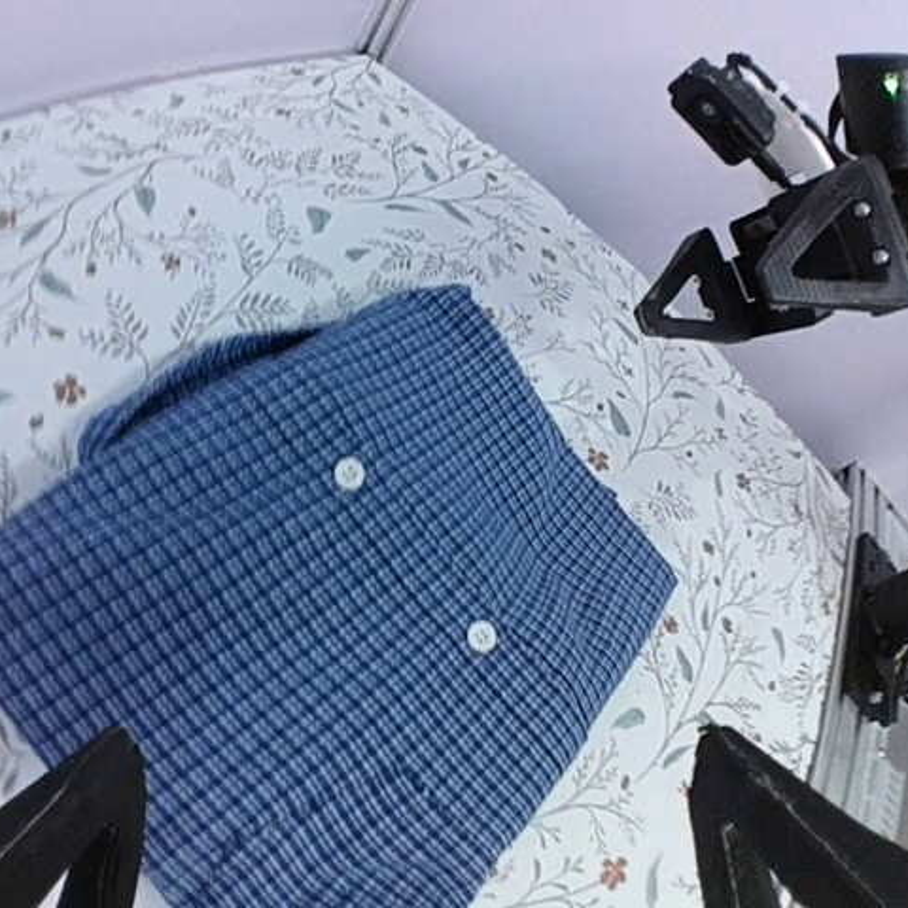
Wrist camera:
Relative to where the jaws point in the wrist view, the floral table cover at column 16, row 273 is 45 mm up.
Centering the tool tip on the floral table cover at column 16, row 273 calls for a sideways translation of 216 mm to the left.
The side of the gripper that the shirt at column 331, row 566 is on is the left.
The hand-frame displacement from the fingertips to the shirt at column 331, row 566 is 34 mm to the left, 62 mm down and 140 mm forward.
